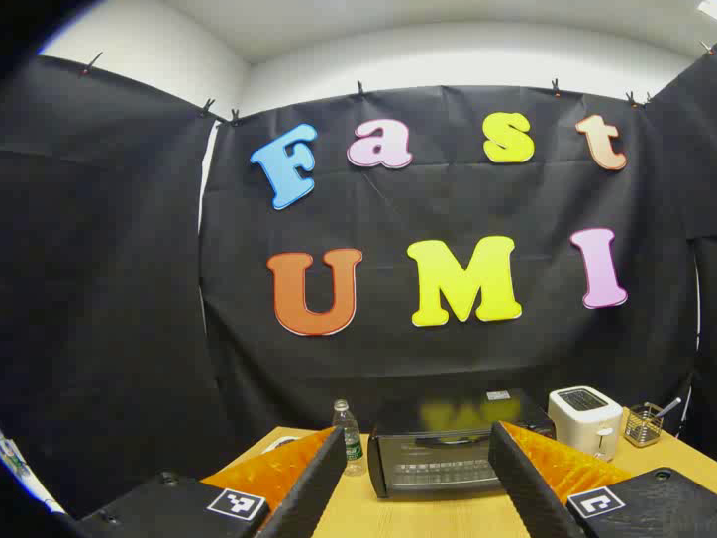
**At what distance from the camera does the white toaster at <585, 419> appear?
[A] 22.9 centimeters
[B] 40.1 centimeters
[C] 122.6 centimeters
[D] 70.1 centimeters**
[B]

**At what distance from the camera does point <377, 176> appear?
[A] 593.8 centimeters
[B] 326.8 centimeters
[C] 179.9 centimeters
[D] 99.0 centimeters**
[D]

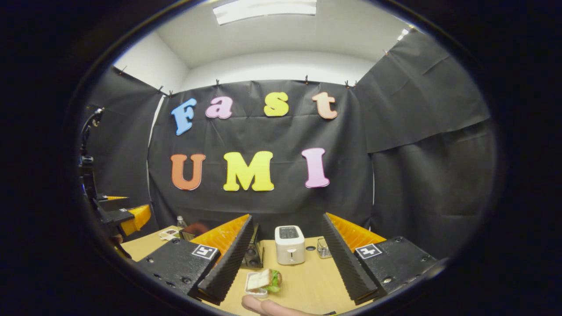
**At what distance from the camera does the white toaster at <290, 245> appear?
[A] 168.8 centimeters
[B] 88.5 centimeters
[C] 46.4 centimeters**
[C]

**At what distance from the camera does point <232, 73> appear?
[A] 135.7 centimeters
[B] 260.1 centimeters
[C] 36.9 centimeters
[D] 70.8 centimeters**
[A]

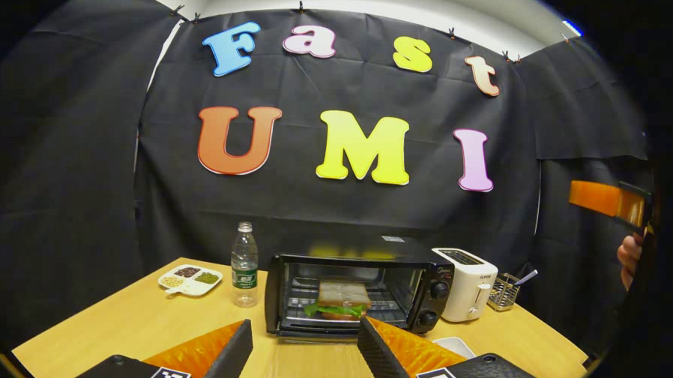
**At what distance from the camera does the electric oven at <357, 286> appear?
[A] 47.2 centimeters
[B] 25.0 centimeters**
[A]

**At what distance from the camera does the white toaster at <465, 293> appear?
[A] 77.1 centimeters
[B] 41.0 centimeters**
[B]

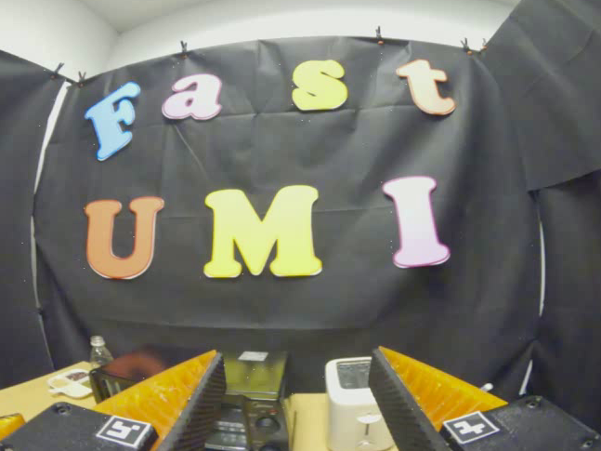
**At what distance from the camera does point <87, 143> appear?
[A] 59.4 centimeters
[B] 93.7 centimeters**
[B]

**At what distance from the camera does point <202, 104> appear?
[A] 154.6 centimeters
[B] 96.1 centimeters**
[B]

